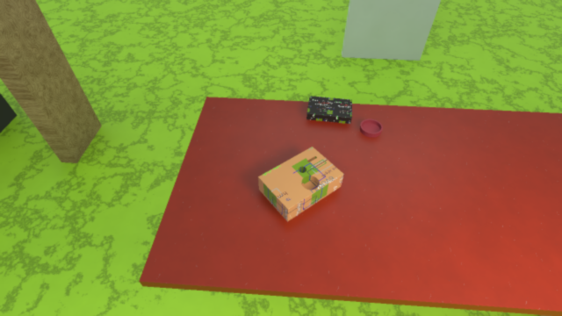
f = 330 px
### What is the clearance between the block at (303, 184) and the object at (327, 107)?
159 mm

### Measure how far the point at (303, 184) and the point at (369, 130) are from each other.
301 mm

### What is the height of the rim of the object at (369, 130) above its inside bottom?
11 mm

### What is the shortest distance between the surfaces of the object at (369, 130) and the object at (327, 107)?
28 mm

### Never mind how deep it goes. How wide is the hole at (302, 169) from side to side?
20 mm

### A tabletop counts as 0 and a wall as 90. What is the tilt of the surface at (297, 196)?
1 deg

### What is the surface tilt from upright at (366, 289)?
90 deg

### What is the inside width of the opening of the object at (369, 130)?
55 mm

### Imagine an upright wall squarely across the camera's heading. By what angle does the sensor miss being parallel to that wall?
47 deg

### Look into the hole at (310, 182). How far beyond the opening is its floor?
18 mm

